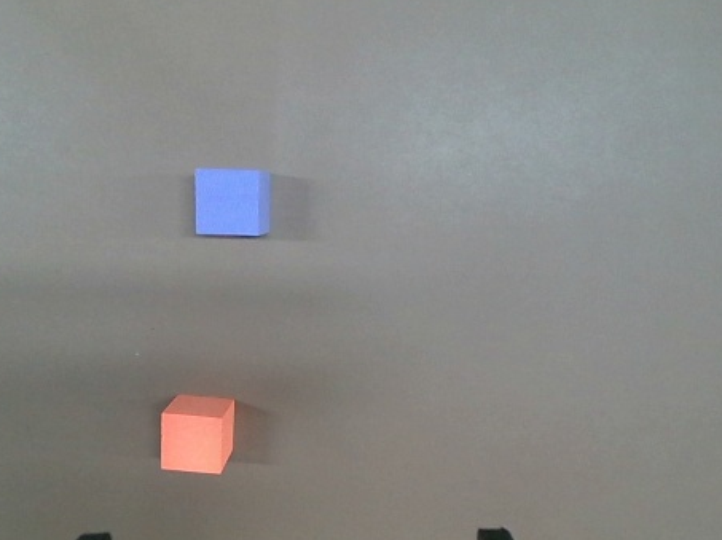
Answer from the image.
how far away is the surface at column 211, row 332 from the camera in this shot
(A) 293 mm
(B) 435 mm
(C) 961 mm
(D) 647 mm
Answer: (D)
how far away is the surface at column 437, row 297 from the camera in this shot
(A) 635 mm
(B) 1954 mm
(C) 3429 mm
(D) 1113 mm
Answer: (A)
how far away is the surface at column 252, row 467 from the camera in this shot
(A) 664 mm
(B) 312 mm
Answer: (A)
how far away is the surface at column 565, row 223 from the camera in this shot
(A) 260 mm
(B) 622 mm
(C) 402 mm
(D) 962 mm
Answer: (B)
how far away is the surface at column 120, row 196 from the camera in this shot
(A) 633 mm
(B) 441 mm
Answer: (A)
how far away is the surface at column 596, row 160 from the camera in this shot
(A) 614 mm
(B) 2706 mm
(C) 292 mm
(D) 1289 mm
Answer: (A)
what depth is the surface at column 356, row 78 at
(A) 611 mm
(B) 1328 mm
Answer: (A)
